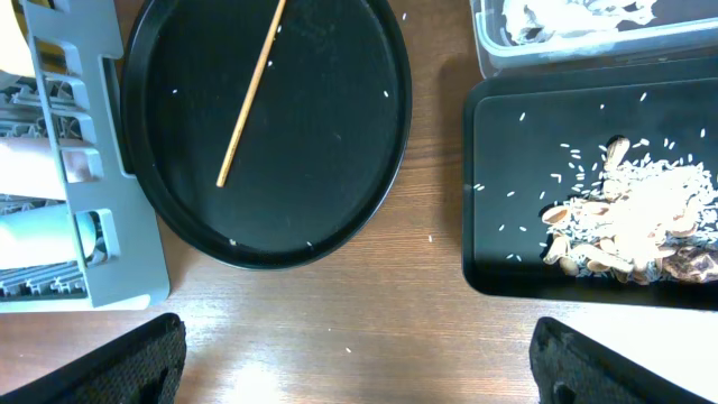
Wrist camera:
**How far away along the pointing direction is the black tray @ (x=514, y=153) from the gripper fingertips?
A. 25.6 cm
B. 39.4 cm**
A

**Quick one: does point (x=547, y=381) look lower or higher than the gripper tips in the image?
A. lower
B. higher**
A

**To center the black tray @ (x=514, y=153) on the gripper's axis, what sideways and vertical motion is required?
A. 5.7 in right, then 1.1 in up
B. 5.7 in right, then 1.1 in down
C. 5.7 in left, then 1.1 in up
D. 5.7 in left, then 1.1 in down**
B

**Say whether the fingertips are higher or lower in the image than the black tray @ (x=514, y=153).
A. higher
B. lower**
B

